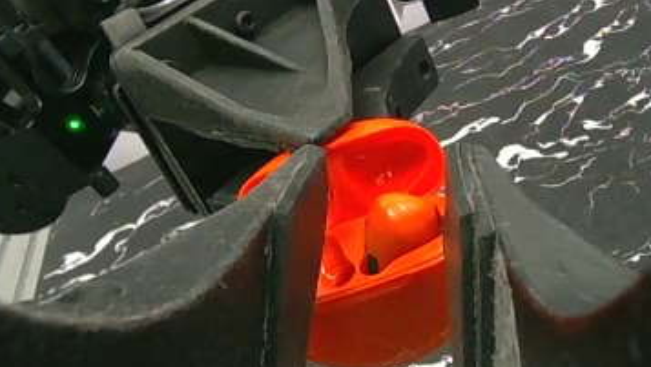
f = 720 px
the red earbud @ (400, 220) lateral offset from the fingertips (cm; positive means left):
-0.3
the round red charging case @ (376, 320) separation from fingertips (cm):
3.3
the red earbud @ (400, 220) distance from viewpoint (cm):
14.5
